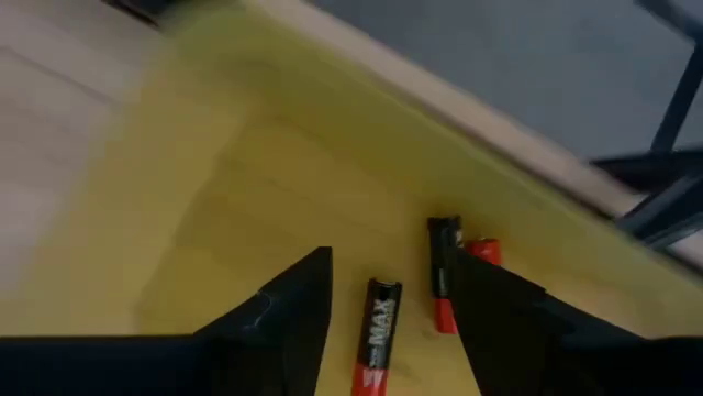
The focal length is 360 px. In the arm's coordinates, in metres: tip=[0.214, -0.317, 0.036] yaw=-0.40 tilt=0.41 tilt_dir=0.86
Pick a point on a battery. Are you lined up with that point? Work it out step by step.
Battery: at (381, 306)
Spot straight below the gripper: (363, 244)
Error right in the image ≈ 0.006 m
Error up in the image ≈ -0.024 m
Image right, in the arm's axes = (cos(yaw), sin(yaw)) = (cos(-0.40), sin(-0.40)) = (0.921, -0.389)
Image up, in the arm's axes = (-sin(yaw), cos(yaw)) = (0.389, 0.921)
Move = error right * image right + error up * image up = 0.006 * (0.921, -0.389) + (-0.024) * (0.389, 0.921) = (-0.004, -0.024) m
Goal = tip + move = (0.214, -0.317) + (-0.004, -0.024) = (0.210, -0.341) m
Length of the move = sqrt((-0.004)^2 + (-0.024)^2) = 0.024 m
Lined up (within 0.02 m)? 0.024 >= 0.02, so no
